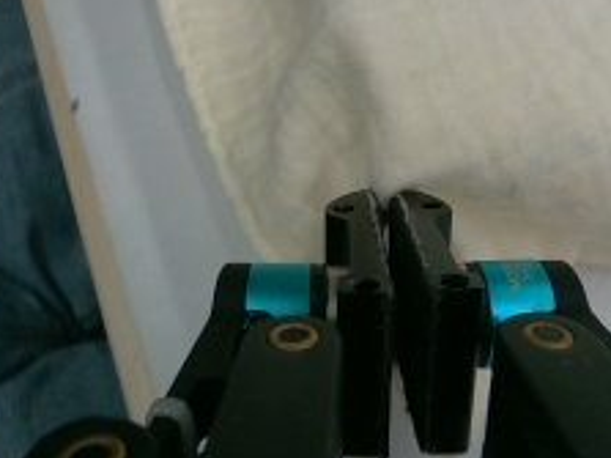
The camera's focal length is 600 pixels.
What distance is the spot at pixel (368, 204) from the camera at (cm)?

10.0 centimetres.

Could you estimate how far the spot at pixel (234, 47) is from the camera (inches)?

6.4 inches.

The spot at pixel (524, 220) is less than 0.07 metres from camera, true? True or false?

False.

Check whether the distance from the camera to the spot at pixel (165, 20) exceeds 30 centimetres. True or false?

False.

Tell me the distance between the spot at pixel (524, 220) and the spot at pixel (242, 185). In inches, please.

2.6 inches.

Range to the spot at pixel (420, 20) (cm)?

12.2 centimetres.

